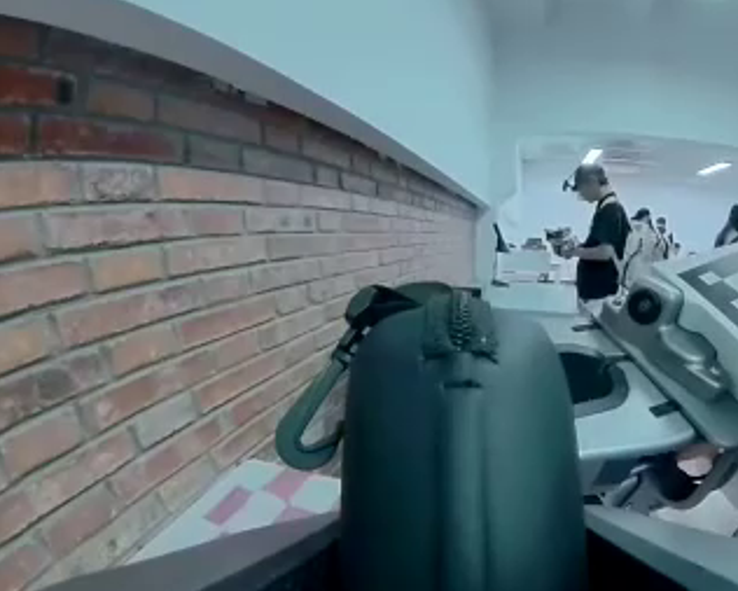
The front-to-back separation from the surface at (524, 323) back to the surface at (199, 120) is 484 mm.
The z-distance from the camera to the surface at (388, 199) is 1293 mm.
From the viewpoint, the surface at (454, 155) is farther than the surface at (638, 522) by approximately 1480 mm.
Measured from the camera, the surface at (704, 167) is 2412 mm away.
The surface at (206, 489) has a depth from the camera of 570 mm.
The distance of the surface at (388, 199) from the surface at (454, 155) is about 493 mm.
